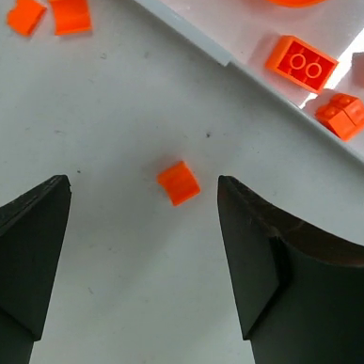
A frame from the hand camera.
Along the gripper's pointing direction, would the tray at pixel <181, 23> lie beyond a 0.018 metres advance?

yes

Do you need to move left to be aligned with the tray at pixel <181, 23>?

no

